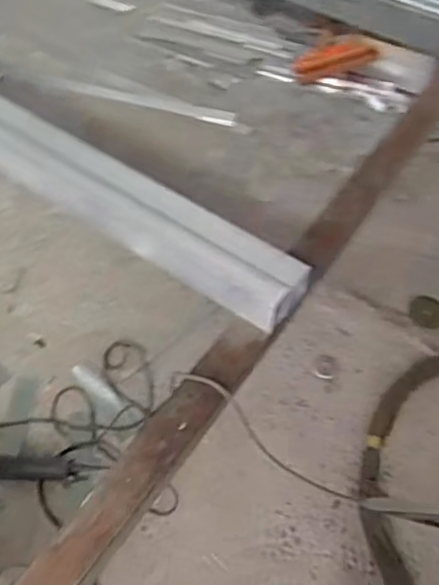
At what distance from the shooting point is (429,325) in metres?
1.742

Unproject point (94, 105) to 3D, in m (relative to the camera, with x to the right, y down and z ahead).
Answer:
(-0.512, -0.763, 2.421)

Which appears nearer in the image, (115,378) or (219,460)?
(219,460)

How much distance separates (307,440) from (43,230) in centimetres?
106.5

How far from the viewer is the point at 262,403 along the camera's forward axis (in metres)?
1.586

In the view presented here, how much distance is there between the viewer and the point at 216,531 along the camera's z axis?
1.396 metres

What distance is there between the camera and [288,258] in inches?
46.60

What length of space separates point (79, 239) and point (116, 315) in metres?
0.329

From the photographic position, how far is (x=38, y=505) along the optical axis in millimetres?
1396

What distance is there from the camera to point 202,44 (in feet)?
8.440

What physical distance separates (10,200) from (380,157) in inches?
47.49

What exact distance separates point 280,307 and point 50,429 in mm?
702

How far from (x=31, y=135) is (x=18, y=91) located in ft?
3.787

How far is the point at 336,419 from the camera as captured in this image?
5.150 ft

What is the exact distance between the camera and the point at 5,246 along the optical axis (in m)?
1.878

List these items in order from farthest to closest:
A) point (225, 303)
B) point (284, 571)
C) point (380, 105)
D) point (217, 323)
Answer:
point (380, 105)
point (217, 323)
point (284, 571)
point (225, 303)

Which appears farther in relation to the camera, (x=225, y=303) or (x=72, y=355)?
(x=72, y=355)

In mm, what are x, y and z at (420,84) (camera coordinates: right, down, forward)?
(798, -825, 2383)

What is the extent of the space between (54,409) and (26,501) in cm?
22.5

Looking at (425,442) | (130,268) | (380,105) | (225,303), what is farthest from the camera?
(380,105)

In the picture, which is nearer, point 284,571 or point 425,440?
point 284,571

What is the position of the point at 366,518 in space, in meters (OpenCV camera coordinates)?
(0.335, 0.513, 1.415)

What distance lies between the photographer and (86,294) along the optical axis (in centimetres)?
180.7
